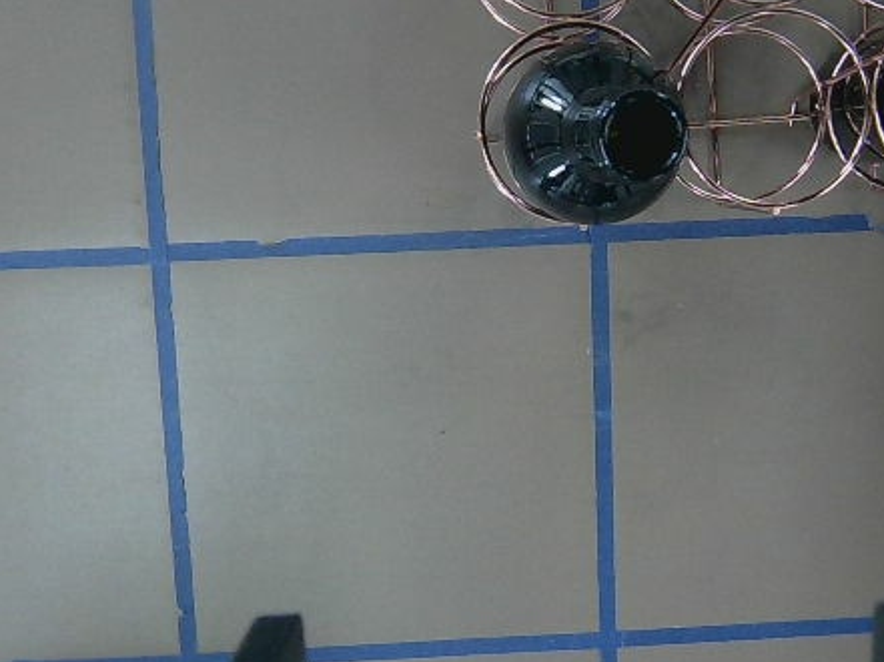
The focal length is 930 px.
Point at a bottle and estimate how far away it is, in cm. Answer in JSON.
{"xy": [596, 125], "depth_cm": 26.7}
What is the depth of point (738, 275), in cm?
52.6
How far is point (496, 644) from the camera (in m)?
0.545
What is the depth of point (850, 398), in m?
0.536
